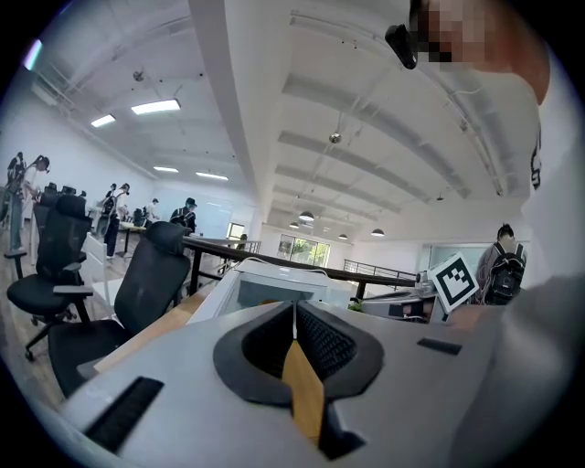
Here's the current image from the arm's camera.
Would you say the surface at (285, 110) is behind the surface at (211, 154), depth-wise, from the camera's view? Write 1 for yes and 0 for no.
0

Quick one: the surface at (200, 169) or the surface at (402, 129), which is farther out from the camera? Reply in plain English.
Looking at the surface at (402, 129) and the surface at (200, 169), the one further back is the surface at (200, 169).

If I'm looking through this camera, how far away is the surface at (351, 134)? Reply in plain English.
The picture puts the surface at (351, 134) at a depth of 259 cm.

